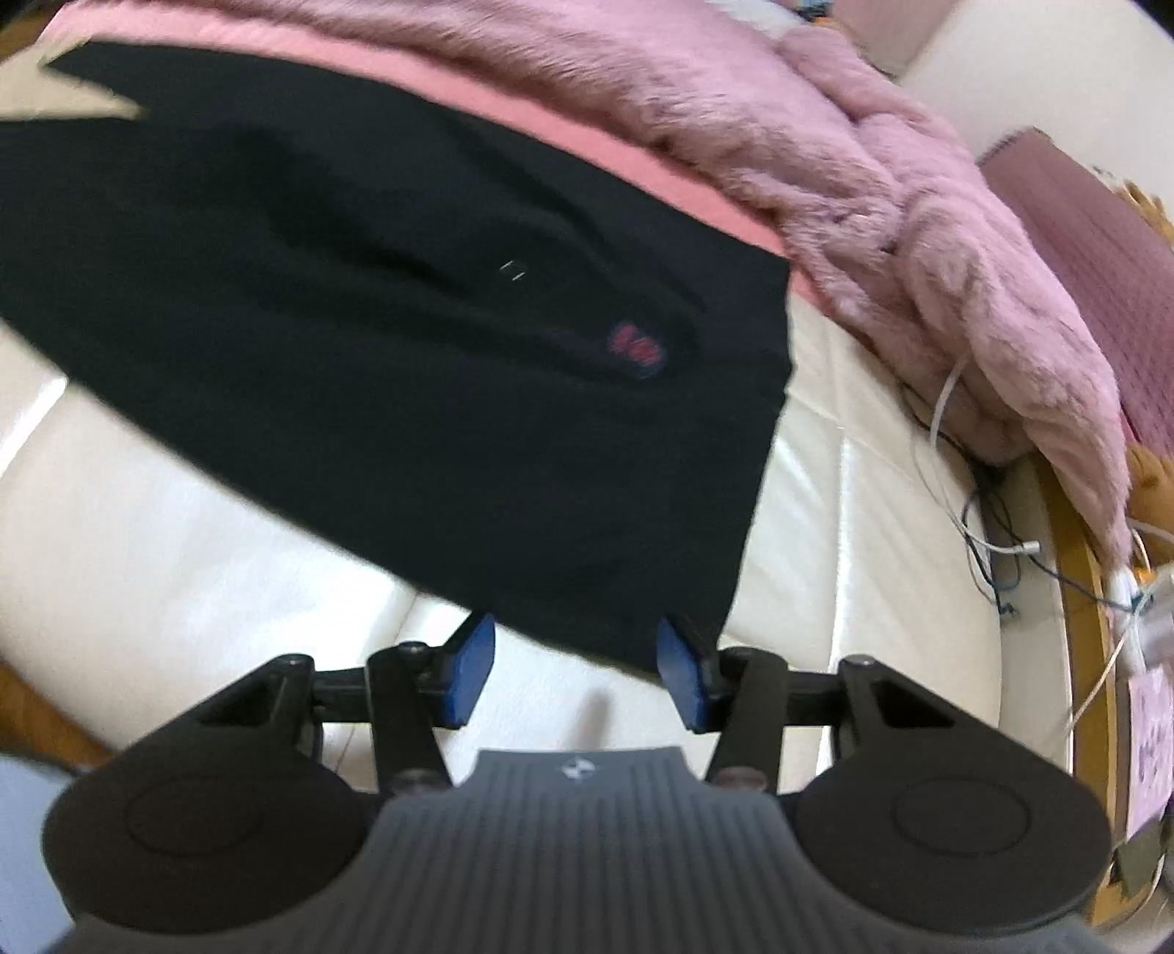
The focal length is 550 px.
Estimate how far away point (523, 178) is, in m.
0.300
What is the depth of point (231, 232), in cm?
21.2
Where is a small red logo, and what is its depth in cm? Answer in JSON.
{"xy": [629, 343], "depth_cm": 27.8}
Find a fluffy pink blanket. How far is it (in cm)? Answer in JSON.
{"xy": [878, 200], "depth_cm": 40.2}
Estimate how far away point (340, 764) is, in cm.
16.0
